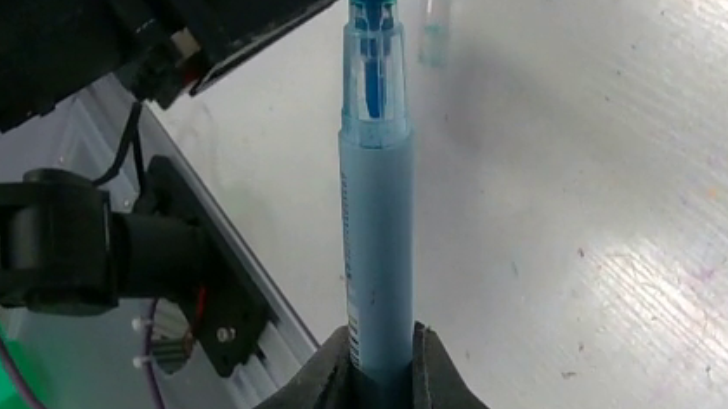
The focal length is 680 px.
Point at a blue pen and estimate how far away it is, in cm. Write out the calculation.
Position in the image: (375, 132)
Edges: (344, 222), (411, 220)
Apparent size = sqrt((411 - 344)**2 + (222 - 220)**2) = 67 px
Real size ~ 1.0 cm
Depth = focal length * real size / apparent size = 680 * 1.0 / 67 = 10.1 cm
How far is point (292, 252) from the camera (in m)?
0.454
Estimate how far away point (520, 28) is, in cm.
33.5
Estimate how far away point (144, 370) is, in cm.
57.4
